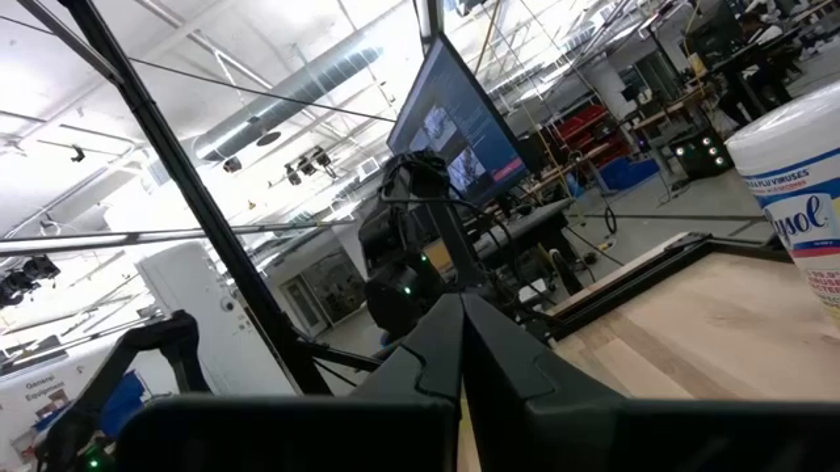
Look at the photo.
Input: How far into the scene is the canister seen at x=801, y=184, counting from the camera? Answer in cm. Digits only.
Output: 31.9
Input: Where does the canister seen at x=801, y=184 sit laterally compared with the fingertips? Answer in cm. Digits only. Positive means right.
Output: 27.8
